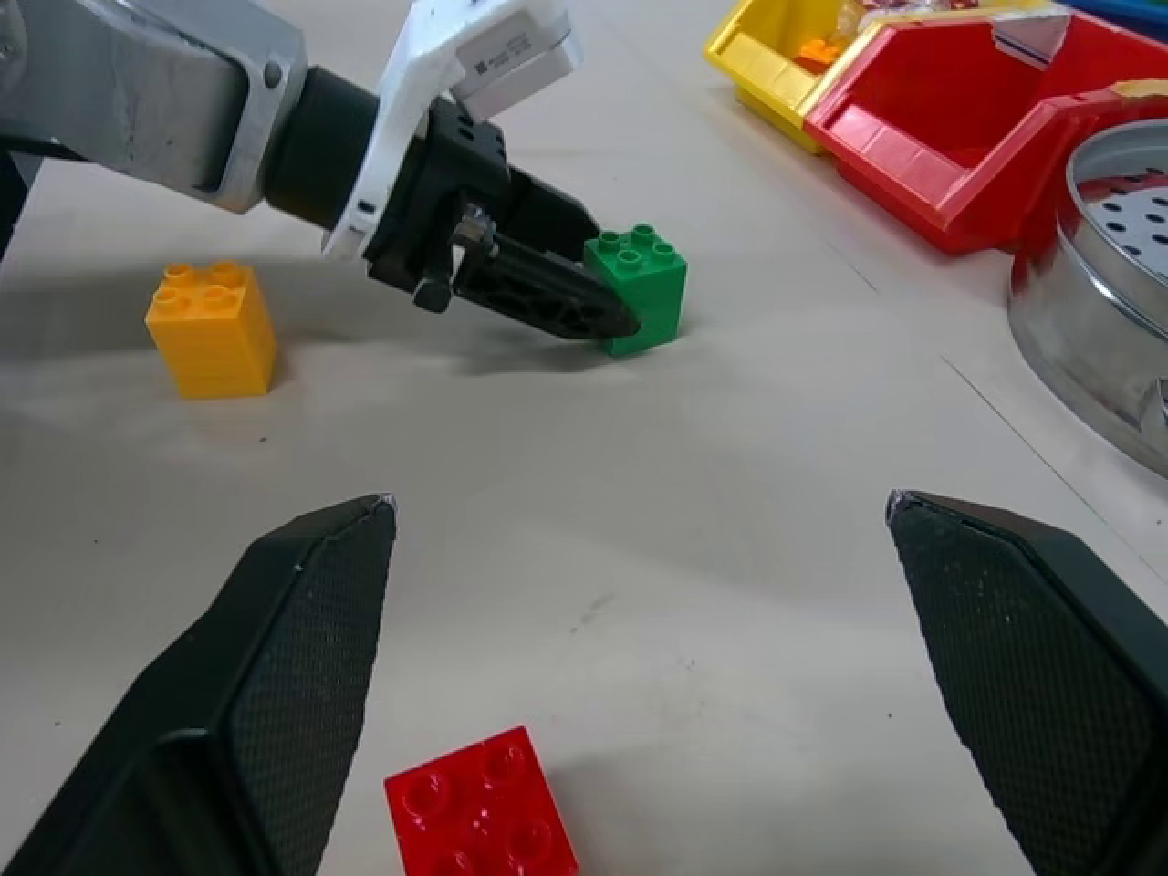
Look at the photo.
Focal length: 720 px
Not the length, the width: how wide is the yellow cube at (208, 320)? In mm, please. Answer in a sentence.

The width across the yellow cube at (208, 320) works out to 40 mm.

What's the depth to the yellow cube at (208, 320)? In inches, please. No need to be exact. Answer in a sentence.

The yellow cube at (208, 320) lies at roughly 9 in from the camera.

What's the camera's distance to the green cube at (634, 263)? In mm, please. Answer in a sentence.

From where the picture was taken, the green cube at (634, 263) is about 266 mm away.

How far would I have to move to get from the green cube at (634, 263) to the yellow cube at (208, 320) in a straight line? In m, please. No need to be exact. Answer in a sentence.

Taking depth into account, the green cube at (634, 263) and the yellow cube at (208, 320) are 0.15 m apart.

